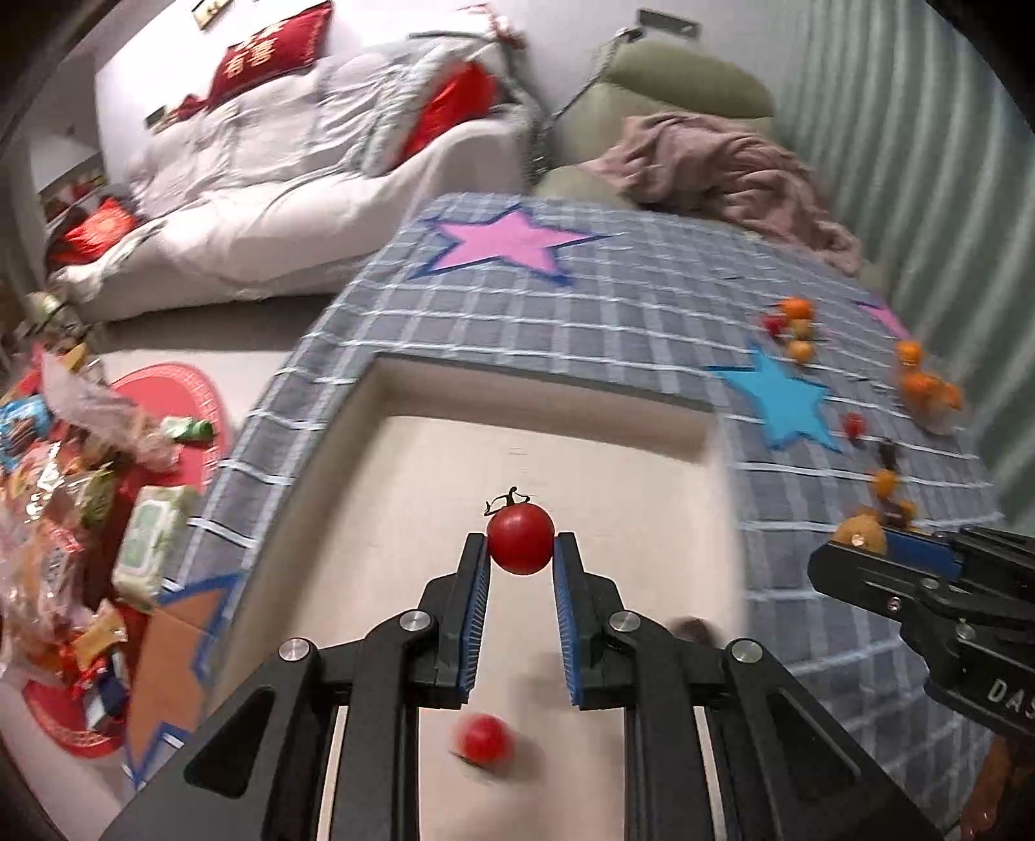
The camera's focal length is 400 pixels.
[request] Does the red cherry tomato at 519,530 come in wider than 0.0078 m? Answer yes or no.
[reply] yes
[request] If the grey checked cloth at 666,299 were slid to the red cherry tomato at 519,530, which way would it move in the image, down or up?
[reply] down
[request] If the red cherry tomato at 519,530 is the reference, is the grey checked cloth at 666,299 farther from the camera or closer?
[reply] farther
